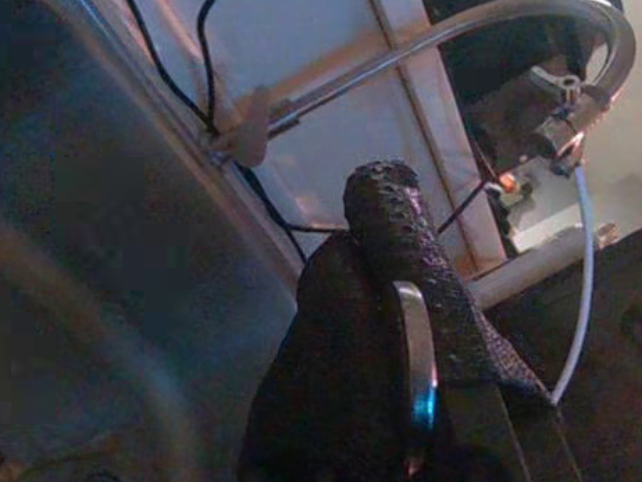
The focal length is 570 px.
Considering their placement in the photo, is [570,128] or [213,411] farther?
[213,411]

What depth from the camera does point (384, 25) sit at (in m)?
0.507

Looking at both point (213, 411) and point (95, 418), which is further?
point (213, 411)

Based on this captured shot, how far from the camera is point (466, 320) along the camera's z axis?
0.068 m

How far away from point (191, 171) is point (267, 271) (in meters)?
0.130

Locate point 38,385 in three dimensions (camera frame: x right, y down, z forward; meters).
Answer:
(-0.215, 0.110, 0.428)

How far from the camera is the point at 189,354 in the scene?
0.552 meters

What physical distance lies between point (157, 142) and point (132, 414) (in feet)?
0.834

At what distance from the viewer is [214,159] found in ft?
1.641

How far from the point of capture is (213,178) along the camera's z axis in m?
0.489

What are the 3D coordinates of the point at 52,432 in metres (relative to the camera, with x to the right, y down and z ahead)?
(-0.205, 0.146, 0.428)

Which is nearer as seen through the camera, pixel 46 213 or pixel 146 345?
pixel 46 213

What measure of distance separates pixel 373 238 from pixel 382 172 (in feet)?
0.068

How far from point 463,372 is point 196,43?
1.568ft

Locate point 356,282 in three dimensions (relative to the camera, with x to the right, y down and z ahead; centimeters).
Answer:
(0.5, 0.5, 7.2)

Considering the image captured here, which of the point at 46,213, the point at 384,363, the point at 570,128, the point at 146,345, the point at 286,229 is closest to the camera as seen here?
the point at 384,363

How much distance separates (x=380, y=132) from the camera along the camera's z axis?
1.935ft

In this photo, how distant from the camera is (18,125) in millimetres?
387

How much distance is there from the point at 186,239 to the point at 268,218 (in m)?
0.126

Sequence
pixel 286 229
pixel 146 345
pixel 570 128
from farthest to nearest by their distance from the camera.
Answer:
pixel 286 229, pixel 146 345, pixel 570 128

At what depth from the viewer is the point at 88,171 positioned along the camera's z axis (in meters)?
0.428

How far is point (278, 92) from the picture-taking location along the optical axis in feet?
1.732

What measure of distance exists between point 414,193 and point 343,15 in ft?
1.476
